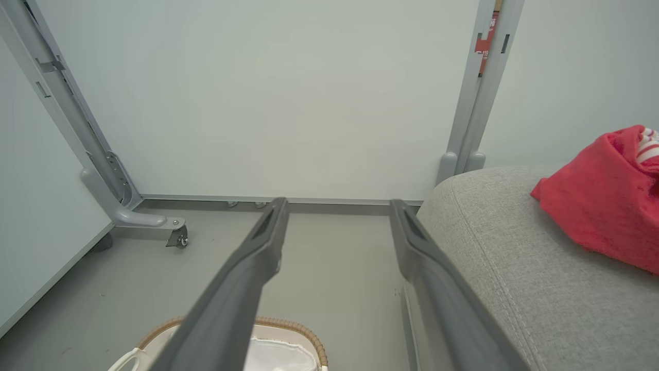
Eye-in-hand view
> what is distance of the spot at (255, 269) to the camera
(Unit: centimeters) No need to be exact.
8 centimeters.
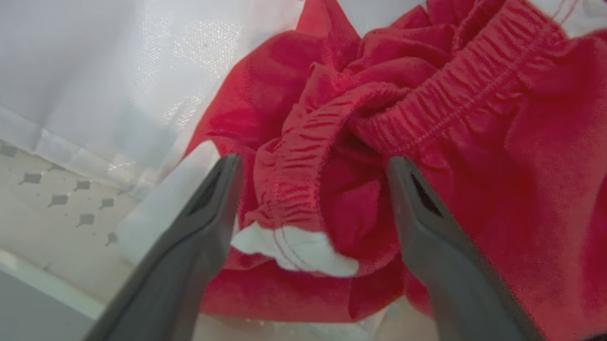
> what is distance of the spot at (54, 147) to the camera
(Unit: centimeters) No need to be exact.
14 centimeters.
